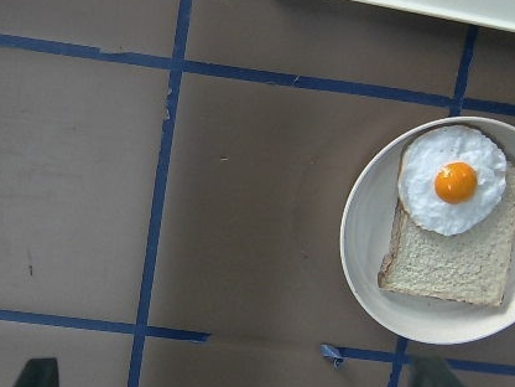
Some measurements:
**Question:** To blur out the egg located at [451, 176] for privacy, which half of the image can stay sharp, right or left?
Options: left | right
**Answer:** left

**Question:** Would the bread located at [462, 268] mostly fit inside a crop of the image's left half?
Options: yes | no
**Answer:** no

